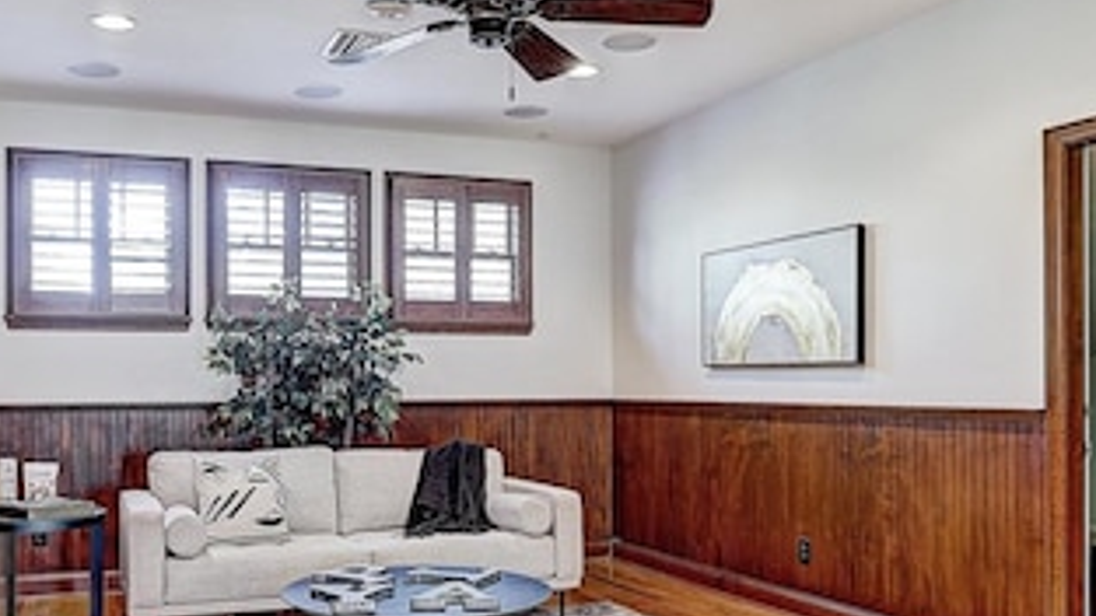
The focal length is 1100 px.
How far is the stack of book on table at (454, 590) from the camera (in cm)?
408.6
